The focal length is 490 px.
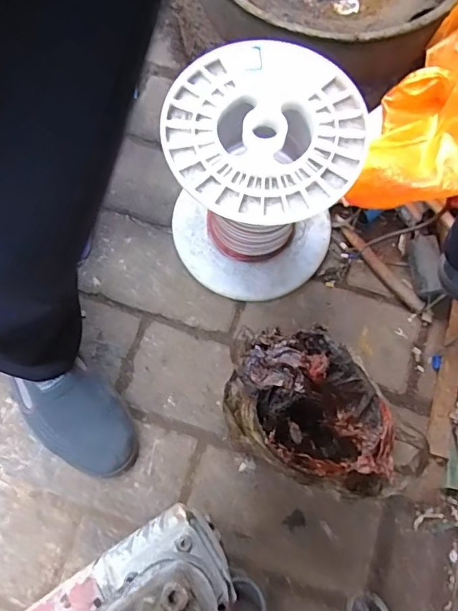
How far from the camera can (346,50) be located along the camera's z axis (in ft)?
2.025

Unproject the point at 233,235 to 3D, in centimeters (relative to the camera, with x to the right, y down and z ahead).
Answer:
(0.6, -9.1, 63.8)

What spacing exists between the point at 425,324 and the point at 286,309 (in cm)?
19.2

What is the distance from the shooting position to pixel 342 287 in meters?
0.680

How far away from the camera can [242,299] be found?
0.665 metres

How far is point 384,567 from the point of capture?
0.583m

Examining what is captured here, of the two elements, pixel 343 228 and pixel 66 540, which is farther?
pixel 343 228

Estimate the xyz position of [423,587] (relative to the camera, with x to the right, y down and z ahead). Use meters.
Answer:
(0.230, 0.332, 0.577)

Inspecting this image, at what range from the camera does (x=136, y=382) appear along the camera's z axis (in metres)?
0.640

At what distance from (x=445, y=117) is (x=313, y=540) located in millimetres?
546

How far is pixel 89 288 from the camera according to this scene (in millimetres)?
672

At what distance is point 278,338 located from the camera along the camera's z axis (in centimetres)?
47.5

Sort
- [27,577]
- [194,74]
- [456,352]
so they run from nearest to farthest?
1. [194,74]
2. [27,577]
3. [456,352]

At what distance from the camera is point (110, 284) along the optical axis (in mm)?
677

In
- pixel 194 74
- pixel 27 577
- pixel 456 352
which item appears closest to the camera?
pixel 194 74

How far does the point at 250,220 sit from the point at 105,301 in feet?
0.967

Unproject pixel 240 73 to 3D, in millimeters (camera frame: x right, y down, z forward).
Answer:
(12, -238, 502)

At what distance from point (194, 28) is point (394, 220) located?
404 mm

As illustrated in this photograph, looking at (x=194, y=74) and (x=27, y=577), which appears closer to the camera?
(x=194, y=74)

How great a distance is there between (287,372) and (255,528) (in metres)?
0.248

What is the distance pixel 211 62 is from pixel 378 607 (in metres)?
0.628

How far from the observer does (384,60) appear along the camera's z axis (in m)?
0.642

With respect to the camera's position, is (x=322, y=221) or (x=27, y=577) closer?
(x=27, y=577)
